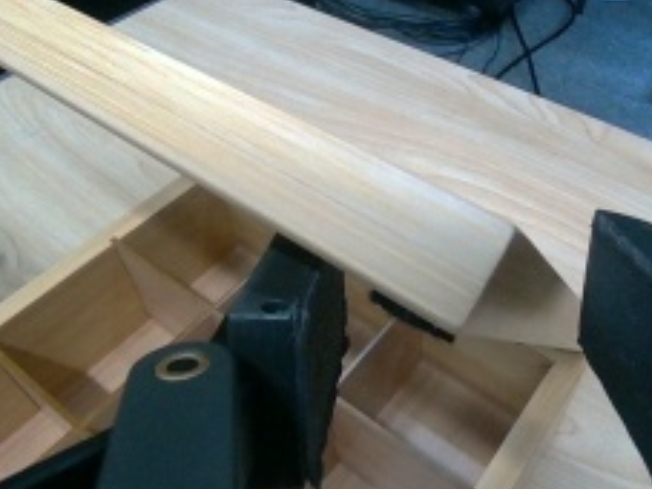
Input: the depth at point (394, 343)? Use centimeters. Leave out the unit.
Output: 28.9
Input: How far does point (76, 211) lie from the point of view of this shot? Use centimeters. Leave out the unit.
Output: 44.7
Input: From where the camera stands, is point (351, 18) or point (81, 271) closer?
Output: point (81, 271)
